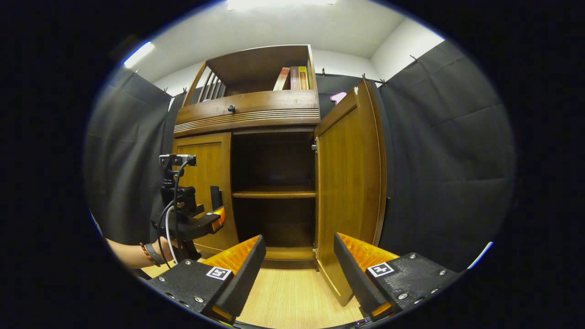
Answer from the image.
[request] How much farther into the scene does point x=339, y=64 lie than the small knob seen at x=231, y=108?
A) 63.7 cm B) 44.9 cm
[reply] A
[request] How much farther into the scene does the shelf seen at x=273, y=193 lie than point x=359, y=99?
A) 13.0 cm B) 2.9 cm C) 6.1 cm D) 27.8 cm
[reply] D
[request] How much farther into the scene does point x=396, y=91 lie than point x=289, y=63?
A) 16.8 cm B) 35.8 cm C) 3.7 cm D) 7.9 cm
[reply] A
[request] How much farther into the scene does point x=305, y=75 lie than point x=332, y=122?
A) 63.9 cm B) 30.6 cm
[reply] B
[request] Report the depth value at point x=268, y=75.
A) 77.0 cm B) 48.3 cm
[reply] A
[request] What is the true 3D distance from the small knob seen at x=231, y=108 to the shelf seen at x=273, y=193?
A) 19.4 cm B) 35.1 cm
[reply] B
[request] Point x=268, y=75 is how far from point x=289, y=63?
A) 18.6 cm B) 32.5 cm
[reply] A
